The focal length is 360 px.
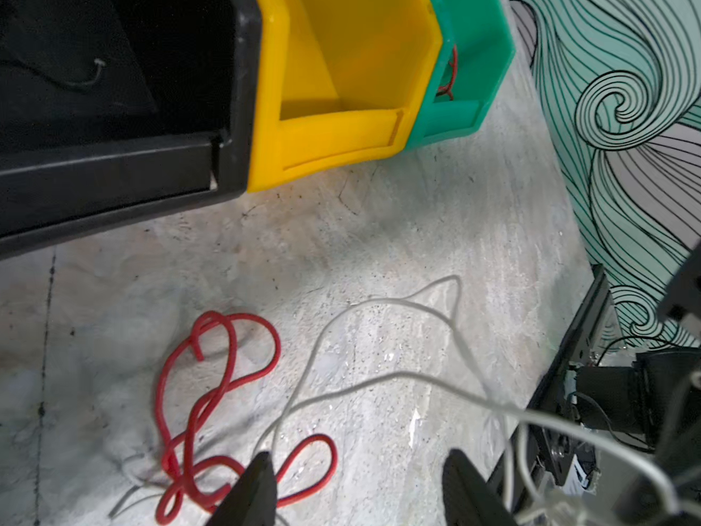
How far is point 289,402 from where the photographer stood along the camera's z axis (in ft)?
0.605

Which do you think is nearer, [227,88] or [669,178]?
[227,88]

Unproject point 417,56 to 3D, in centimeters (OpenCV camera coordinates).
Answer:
(3.8, -11.0, 20.2)

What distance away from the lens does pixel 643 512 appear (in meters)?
0.077

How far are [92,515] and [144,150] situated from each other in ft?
0.391

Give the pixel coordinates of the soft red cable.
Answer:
(243, 321)

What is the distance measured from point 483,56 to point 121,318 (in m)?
0.303

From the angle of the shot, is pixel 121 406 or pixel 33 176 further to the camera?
pixel 121 406

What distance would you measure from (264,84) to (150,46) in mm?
63

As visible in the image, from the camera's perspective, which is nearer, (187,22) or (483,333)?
(187,22)

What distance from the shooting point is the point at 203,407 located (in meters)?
0.158

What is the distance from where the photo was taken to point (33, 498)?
11.9 centimetres

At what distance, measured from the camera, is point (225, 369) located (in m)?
0.165

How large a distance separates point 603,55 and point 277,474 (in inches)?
27.06

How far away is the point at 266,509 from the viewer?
0.081 m

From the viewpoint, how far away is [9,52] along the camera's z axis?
5.25 inches

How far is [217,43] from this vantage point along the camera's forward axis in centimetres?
12.3

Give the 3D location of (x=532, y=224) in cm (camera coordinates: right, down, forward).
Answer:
(23.0, -4.5, 44.5)
